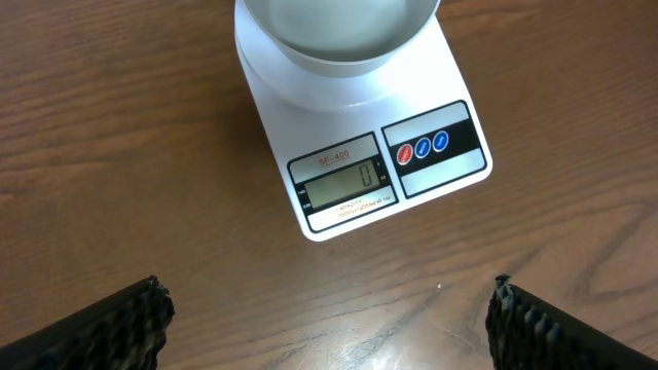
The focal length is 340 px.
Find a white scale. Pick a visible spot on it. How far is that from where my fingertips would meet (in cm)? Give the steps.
Where the fingertips would meet: pixel (328, 303), depth ≈ 9.5 cm
White scale: pixel (375, 137), depth ≈ 24.3 cm
Forward = object depth - fingertip depth = 24.3 - 9.5 = 14.8 cm
Right of the fingertips ≈ 3.3 cm
Down from the fingertips ≈ -6.9 cm
Distance = √(forward² + right² + down²) = √(14.8² + 3.3² + (-6.9)²) = 16.7 cm
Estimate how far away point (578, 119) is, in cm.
27.1
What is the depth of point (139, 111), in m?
0.260
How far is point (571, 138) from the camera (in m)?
0.269
